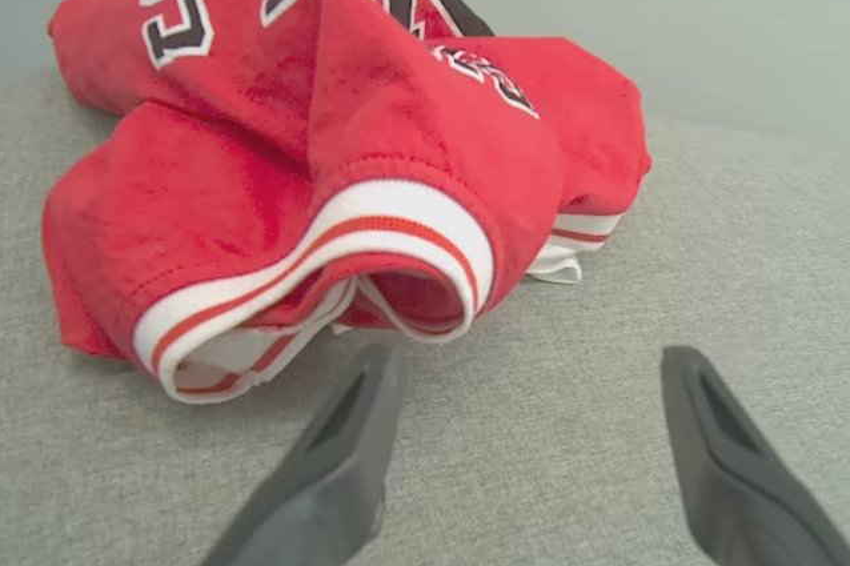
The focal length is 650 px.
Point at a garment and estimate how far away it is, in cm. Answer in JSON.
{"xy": [364, 160], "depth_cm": 14.0}
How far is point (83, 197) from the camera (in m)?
0.166
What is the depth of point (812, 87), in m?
0.882
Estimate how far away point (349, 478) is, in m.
0.083
